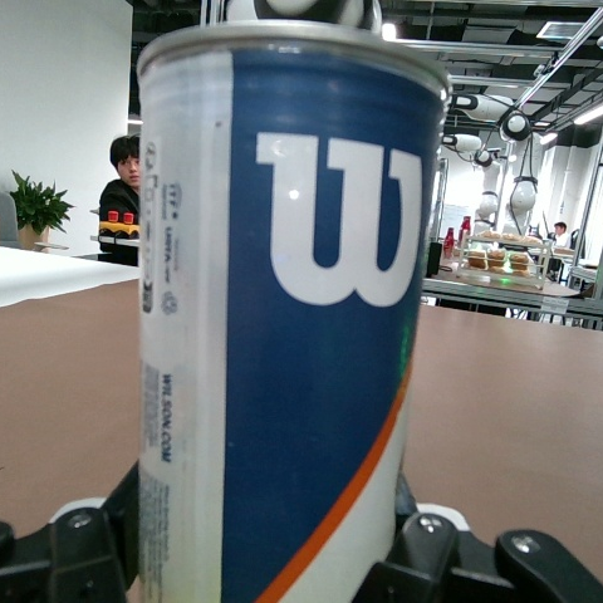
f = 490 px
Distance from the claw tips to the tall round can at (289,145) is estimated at 124 millimeters.
